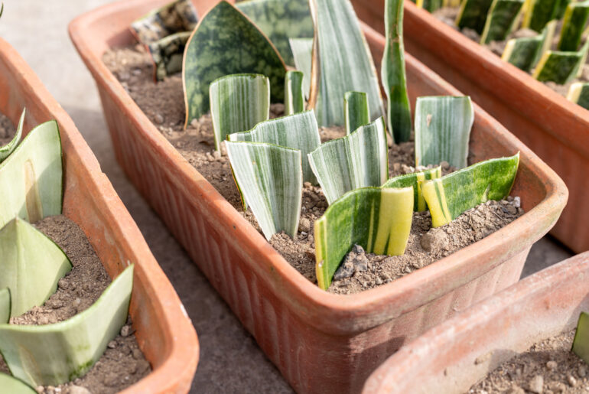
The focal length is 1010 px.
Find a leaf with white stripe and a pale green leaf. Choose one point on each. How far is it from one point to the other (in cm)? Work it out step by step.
Leaf with white stripe: pixel (269, 183), depth ≈ 69.5 cm
Pale green leaf: pixel (352, 161), depth ≈ 70.9 cm
Offset across the image ≈ 6.0 cm
Depth offset = 70.9 - 69.5 = 1.4 cm
Total distance = sqrt(offset across the image^2 + depth offset^2) = sqrt(6.0^2 + 1.4^2) = 6.2 cm
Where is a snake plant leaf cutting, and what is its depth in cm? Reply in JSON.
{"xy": [362, 227], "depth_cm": 67.9}
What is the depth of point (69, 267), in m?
0.679
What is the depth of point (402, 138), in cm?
81.5
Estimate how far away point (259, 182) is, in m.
0.689
